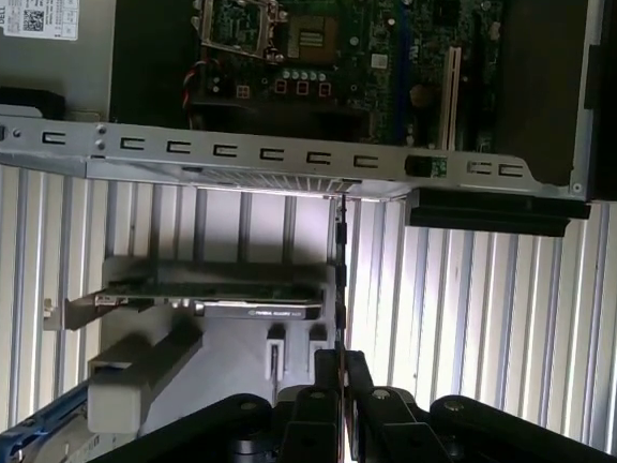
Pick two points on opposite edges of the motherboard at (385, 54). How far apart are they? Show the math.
Real size ≈ 24.5 cm
Opposite edges: (197, 43), (497, 61)
Size in pixels = √((497 - 197)² + (61 - 43)²) = 301 px
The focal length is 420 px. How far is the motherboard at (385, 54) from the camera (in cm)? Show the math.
Distance = focal length · real size / size in pixels = 420 · 24.5 / 301 = 34.2 cm
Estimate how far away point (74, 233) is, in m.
0.369
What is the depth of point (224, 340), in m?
0.366
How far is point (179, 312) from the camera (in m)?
0.365
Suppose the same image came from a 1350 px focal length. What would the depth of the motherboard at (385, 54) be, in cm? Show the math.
Distance = focal length · real size / size in pixels = 1350 · 24.5 / 301 = 109.9 cm
